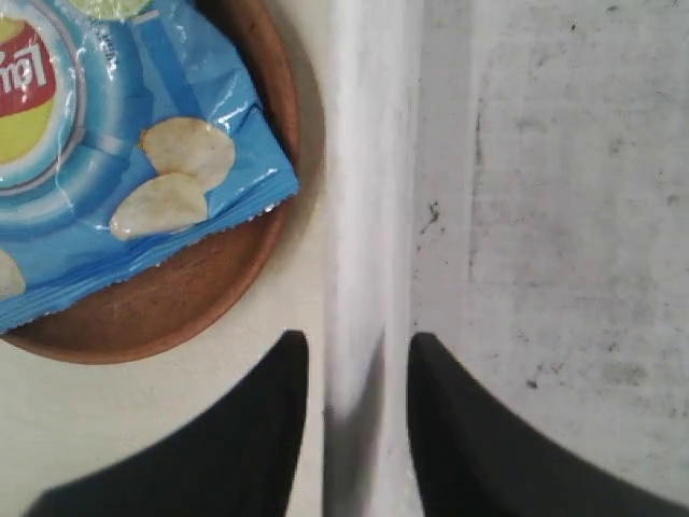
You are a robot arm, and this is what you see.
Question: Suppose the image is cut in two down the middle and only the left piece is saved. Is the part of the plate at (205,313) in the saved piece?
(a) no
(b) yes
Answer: b

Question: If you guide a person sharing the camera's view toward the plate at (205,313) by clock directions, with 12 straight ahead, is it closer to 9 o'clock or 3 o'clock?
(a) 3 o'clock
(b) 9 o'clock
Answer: b

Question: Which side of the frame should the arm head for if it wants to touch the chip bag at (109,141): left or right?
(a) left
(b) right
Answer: a

